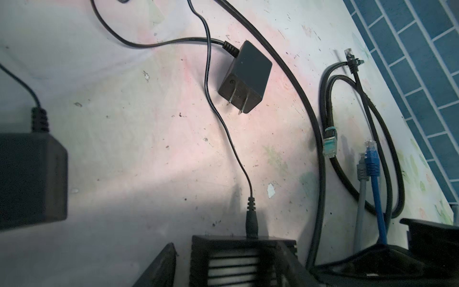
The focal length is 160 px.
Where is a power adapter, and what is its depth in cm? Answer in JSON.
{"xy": [243, 87], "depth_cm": 13.5}
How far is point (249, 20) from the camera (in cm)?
20.7
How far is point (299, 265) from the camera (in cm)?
7.2
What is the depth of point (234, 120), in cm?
15.1
